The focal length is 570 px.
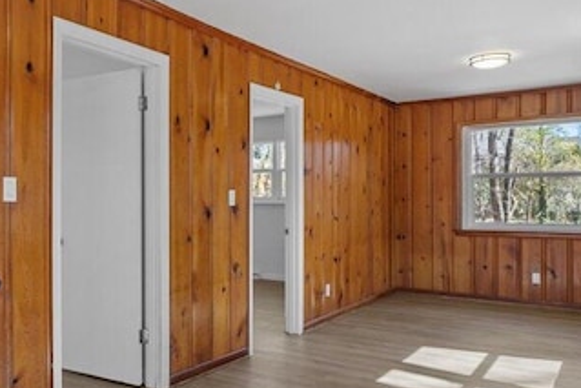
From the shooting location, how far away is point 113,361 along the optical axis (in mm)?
3554

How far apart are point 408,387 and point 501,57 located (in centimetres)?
284

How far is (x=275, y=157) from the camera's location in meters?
8.77

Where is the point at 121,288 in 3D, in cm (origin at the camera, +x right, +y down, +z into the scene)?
(-109, 61, 352)

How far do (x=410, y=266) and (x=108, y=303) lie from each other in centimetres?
466

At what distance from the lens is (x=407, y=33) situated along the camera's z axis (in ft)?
14.4

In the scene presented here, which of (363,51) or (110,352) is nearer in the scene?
(110,352)

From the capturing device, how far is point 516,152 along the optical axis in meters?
7.02

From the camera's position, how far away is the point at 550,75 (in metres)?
6.11

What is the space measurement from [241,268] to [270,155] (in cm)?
461

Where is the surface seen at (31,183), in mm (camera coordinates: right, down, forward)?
(-1256, -55, 2616)

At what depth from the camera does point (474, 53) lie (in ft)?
16.6

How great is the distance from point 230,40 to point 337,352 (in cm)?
249

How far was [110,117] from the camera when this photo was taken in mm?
3547

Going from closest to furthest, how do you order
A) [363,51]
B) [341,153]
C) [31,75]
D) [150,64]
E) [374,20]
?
1. [31,75]
2. [150,64]
3. [374,20]
4. [363,51]
5. [341,153]

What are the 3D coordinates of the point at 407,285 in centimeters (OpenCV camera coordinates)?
(137, 113, 745)

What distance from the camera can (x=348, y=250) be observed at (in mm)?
6222

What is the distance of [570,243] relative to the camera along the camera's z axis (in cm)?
669

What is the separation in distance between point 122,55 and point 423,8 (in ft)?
6.27

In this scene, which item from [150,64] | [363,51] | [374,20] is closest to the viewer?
[150,64]

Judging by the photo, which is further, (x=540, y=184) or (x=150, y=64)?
(x=540, y=184)

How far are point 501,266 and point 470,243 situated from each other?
40 centimetres

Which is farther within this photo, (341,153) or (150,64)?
(341,153)
